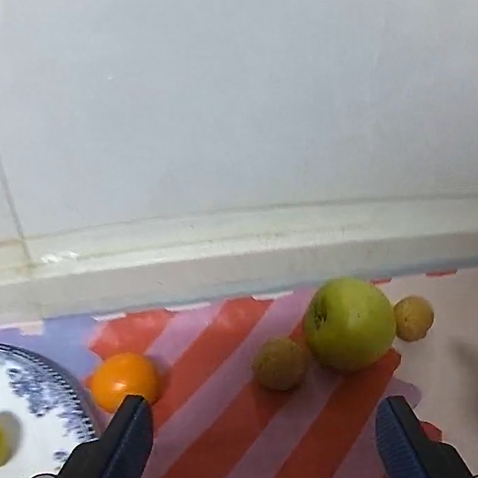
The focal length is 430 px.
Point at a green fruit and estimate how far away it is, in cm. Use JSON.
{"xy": [347, 321], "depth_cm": 20.9}
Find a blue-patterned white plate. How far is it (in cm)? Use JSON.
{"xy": [16, 386], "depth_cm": 20.7}
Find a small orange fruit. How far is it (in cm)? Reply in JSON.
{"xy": [124, 374], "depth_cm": 20.0}
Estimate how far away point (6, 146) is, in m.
0.19
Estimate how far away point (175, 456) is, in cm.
19.2
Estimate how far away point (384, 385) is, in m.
0.23
